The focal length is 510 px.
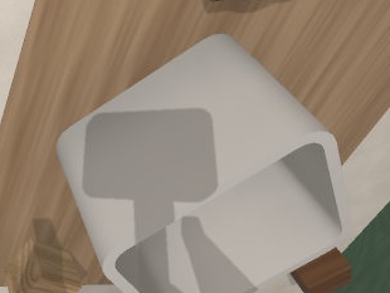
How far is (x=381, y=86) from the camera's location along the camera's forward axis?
1.123 ft

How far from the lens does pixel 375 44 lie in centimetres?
31.6

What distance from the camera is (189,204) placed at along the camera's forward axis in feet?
0.66

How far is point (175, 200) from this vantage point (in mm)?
205
